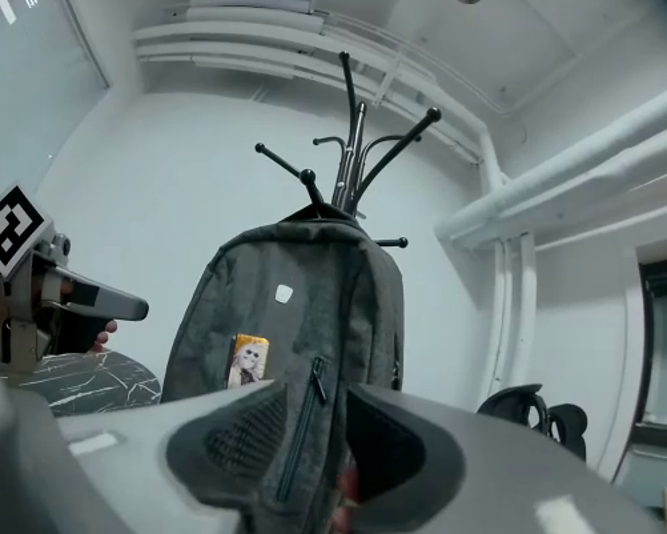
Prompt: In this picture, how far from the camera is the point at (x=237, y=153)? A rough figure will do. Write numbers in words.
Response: One hundred twelve centimetres.

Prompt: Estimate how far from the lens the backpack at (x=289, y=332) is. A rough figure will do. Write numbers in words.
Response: Twenty-two centimetres.

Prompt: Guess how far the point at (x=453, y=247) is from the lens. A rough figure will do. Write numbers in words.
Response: One hundred forty-seven centimetres.

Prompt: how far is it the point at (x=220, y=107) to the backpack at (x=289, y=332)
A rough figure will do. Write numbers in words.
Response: One hundred seventy-eight centimetres.

